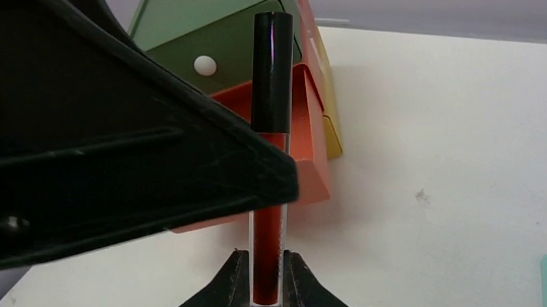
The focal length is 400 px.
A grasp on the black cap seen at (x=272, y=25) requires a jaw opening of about 1.2 cm.
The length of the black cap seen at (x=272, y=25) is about 3.8 cm.
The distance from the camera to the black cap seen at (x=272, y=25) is 12.6 cm.
